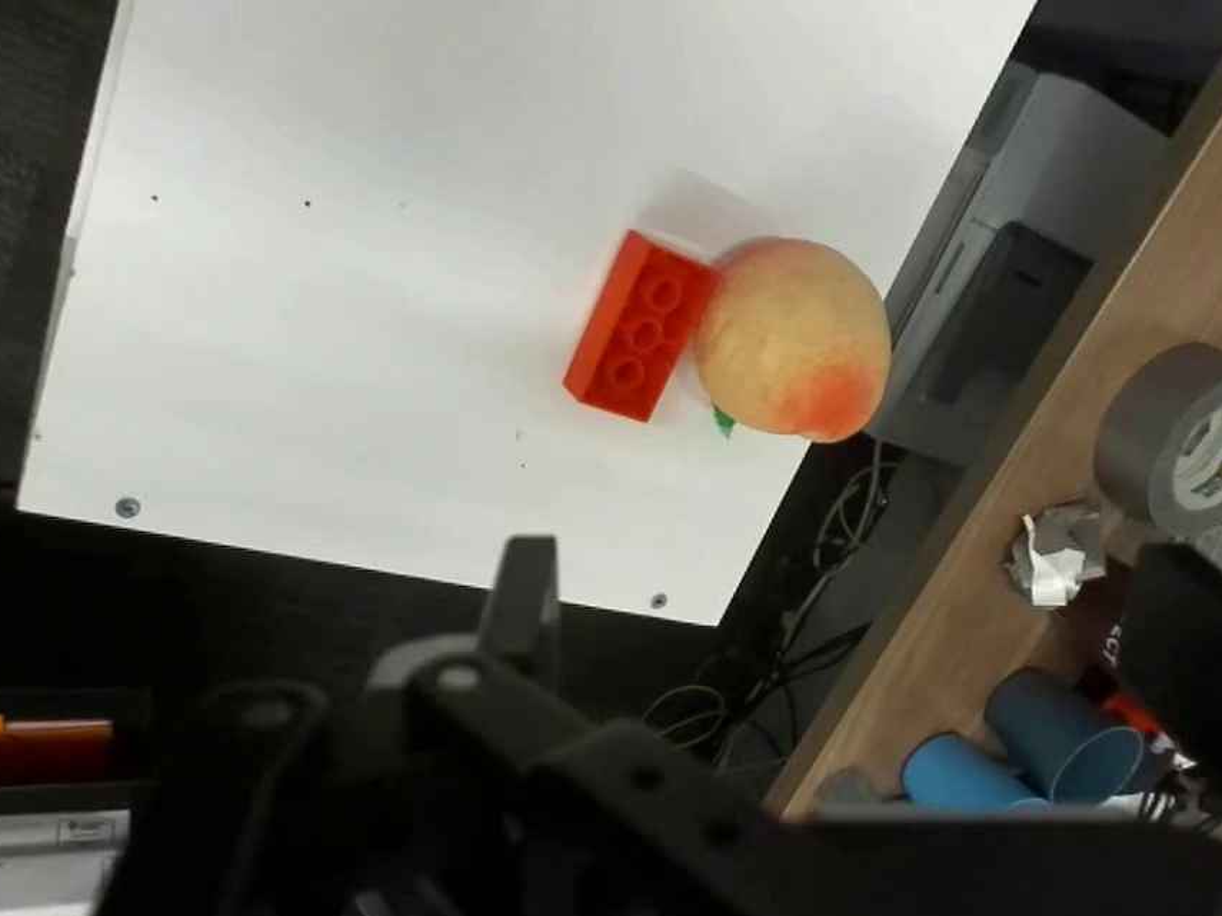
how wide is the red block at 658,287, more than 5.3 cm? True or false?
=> false
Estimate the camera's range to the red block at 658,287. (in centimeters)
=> 38.8 cm
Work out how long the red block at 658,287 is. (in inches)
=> 2.5 in
